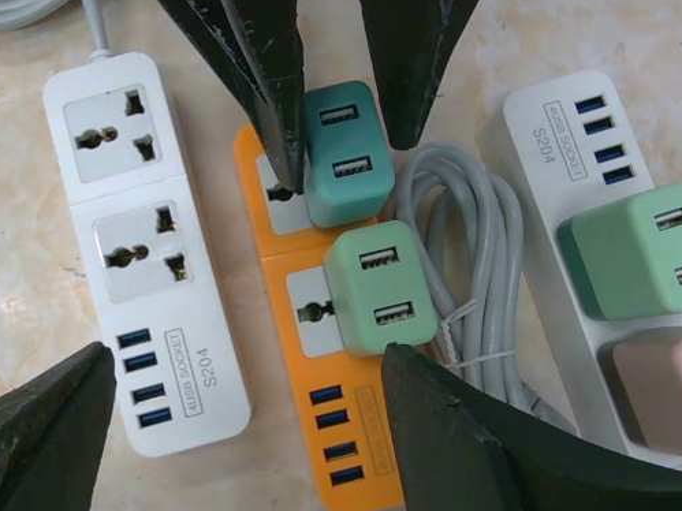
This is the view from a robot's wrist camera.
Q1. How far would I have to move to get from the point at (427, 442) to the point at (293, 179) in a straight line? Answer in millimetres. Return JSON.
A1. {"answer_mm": 101}

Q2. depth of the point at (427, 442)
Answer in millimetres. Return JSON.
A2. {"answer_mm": 114}

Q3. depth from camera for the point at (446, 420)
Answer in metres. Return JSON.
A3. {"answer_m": 0.103}

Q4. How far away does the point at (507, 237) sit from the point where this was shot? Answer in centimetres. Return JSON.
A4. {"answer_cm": 24.3}

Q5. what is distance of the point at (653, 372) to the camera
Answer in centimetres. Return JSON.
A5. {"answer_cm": 20.7}

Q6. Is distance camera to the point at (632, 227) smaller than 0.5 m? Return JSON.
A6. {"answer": true}

